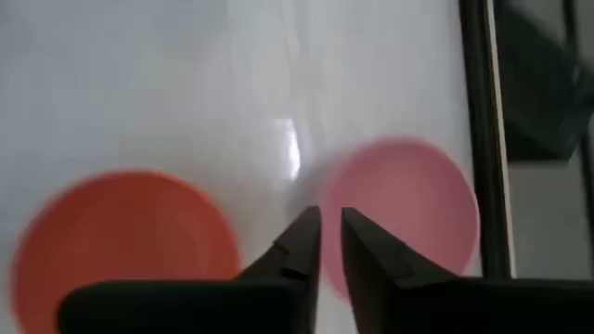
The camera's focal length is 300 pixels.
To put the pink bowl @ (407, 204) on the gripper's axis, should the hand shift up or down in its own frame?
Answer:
down
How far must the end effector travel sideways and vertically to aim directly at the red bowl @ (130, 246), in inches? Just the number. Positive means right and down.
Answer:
-6.1, 3.8
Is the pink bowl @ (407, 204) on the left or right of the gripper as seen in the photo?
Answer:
right
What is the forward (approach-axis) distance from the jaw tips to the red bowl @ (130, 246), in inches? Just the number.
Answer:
4.7
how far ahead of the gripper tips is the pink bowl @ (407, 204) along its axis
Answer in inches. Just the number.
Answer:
6.5
